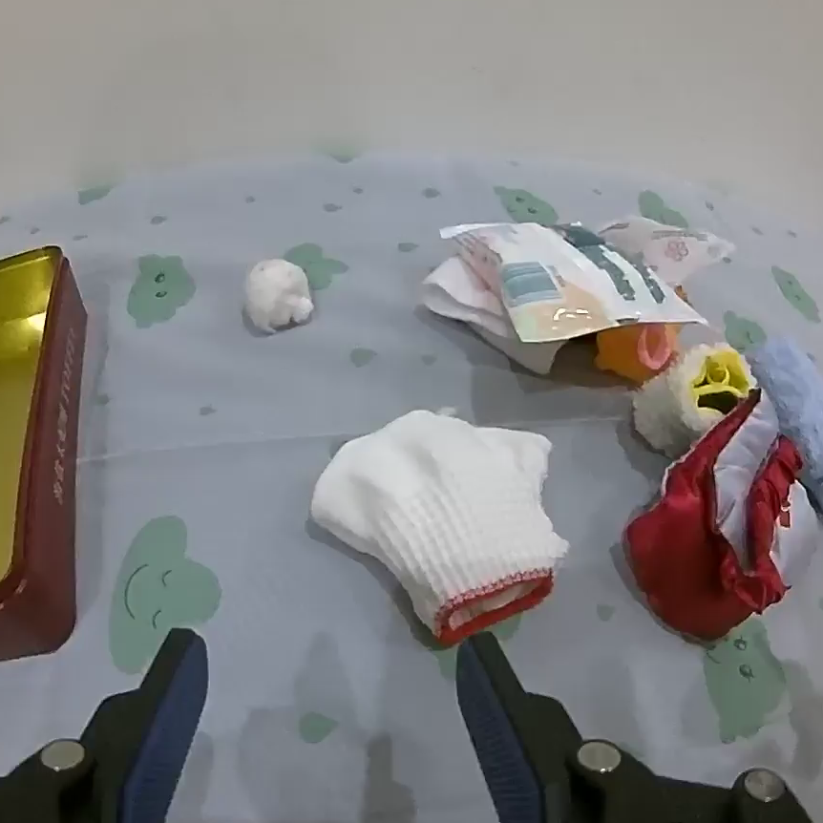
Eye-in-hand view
(1) Which word wrongly describes where the small white cotton ball seen at (279, 295) is relative to the white knit glove seen at (435, 512), right or left?
Solution: right
(2) If the wrist rolled 180 degrees so the camera is upside down, would the white knit glove seen at (435, 512) show up to the left or right of the small white cotton ball seen at (279, 295)?
Solution: left
